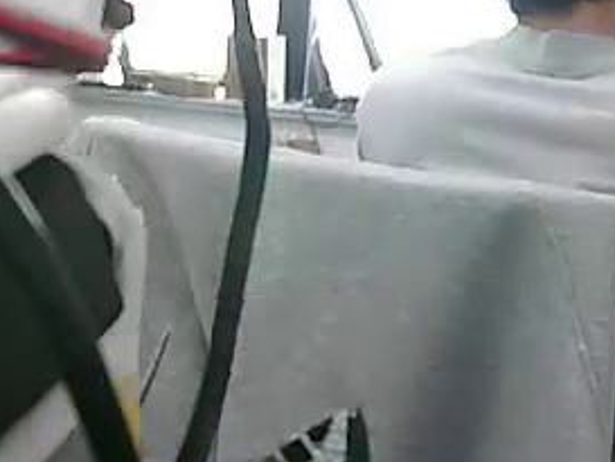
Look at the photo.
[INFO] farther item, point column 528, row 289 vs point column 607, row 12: Point column 607, row 12
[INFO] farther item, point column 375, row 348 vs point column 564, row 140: Point column 564, row 140
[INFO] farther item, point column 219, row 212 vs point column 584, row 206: Point column 219, row 212
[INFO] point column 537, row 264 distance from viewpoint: 554 mm
